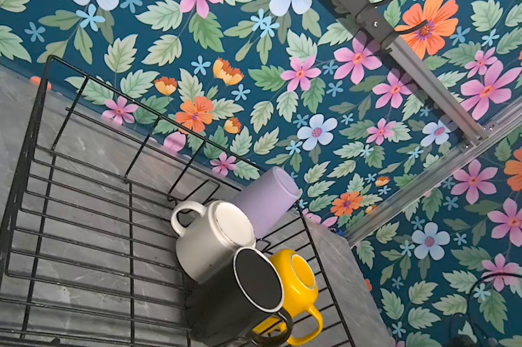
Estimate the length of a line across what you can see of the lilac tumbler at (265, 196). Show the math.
Physical size ≈ 6.7 cm
Edges: (254, 181), (281, 217)
Apparent size = √((281 - 254)² + (217 - 181)²) = 45 px
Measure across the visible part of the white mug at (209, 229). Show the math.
Physical size ≈ 10.2 cm
Edges: (176, 252), (239, 209)
Apparent size = √((239 - 176)² + (252 - 209)²) = 76 px
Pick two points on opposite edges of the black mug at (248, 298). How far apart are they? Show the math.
Physical size ≈ 12.1 cm
Edges: (186, 315), (283, 290)
Apparent size = √((283 - 186)² + (315 - 290)²) = 100 px
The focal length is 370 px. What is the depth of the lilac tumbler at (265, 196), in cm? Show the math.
Distance = focal length × physical size / apparent size = 370 × 6.7 / 45 = 55.1 cm
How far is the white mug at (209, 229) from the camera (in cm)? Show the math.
Distance = focal length × physical size / apparent size = 370 × 10.2 / 76 = 49.7 cm
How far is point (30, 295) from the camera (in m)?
0.37
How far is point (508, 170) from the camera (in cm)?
82.1
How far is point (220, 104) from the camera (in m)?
0.71
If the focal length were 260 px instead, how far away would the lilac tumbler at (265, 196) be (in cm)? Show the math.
Distance = focal length × physical size / apparent size = 260 × 6.7 / 45 = 38.7 cm
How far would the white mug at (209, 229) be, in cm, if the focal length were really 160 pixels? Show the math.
Distance = focal length × physical size / apparent size = 160 × 10.2 / 76 = 21.5 cm
